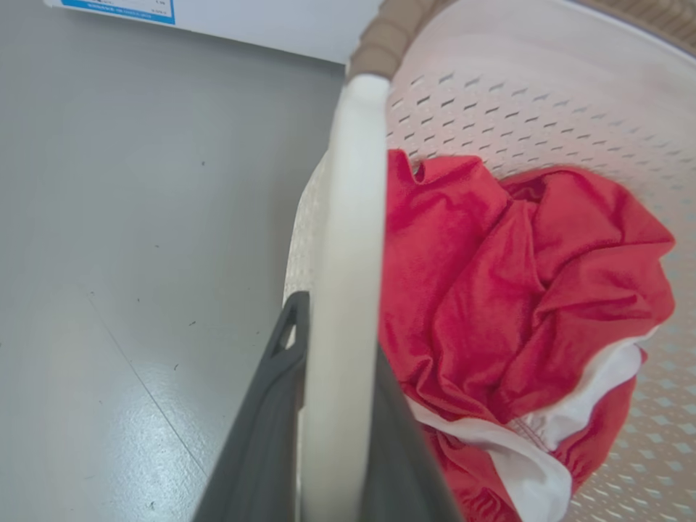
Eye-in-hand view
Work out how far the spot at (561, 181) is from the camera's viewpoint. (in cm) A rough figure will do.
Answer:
around 22 cm
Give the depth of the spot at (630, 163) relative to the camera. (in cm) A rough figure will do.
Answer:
around 22 cm
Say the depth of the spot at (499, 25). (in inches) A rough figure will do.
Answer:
around 5 in
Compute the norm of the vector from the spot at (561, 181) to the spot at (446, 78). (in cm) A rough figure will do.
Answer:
around 11 cm
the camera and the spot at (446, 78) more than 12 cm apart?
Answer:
yes
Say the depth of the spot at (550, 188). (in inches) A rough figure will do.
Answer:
around 8 in
